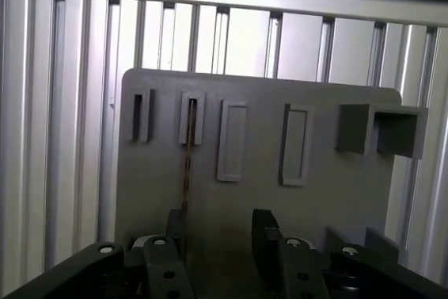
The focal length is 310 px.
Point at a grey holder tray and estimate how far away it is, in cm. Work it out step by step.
Position in the image: (299, 150)
Edge pixels: (118, 179), (387, 199)
Apparent span = sqrt((387 - 118)**2 + (199 - 179)**2) = 270 px
True span ~ 20.4 cm
Depth = focal length * true span / apparent span = 310 * 20.4 / 270 = 23.4 cm
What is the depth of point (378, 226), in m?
0.239
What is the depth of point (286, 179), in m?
0.224
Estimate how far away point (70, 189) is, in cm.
23.8
